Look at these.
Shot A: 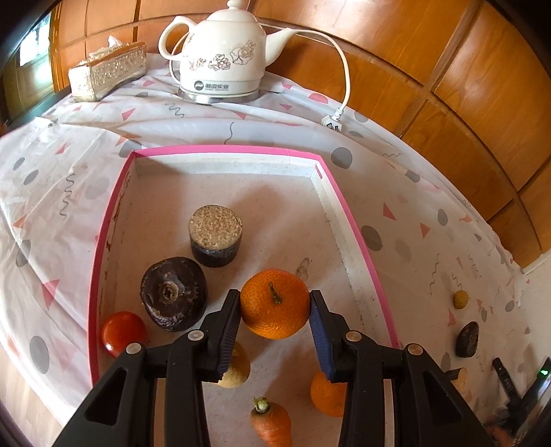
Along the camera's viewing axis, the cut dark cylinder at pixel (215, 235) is 5.0 inches out.
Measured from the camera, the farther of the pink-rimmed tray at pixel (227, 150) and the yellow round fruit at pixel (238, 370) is the pink-rimmed tray.
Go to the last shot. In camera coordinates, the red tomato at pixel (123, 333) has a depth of 3.1 inches.
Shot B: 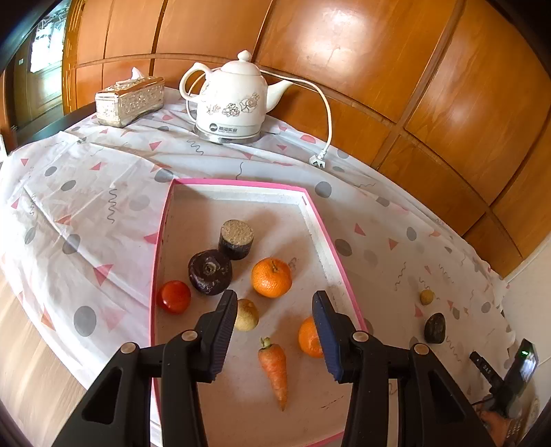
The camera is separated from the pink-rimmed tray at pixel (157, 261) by 6.5 inches.
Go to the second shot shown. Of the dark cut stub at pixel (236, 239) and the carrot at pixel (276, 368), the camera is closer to the carrot.
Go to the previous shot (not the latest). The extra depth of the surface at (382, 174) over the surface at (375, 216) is 1.7 inches.
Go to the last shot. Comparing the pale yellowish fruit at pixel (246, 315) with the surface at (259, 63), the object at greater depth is the surface at (259, 63).
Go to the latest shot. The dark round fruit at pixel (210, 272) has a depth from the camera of 7.0 inches.
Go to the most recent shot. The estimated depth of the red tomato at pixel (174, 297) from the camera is 5.9 inches.
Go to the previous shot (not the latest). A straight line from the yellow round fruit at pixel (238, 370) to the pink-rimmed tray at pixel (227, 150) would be 6.8 inches long.
